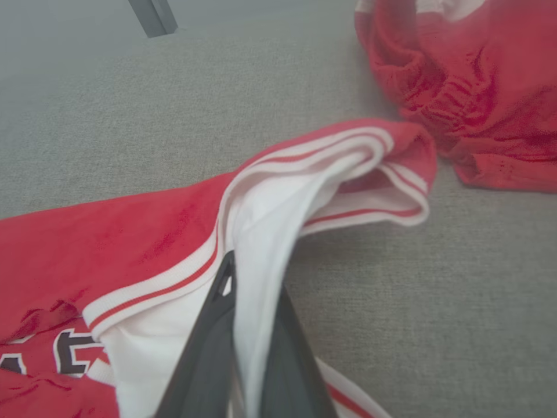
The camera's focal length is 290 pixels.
The picture puts the surface at [442, 206] at a depth of 14.7 centimetres.
The picture puts the surface at [394, 402] at a depth of 10.6 centimetres.
The picture puts the surface at [217, 41] at a depth of 27.0 centimetres.
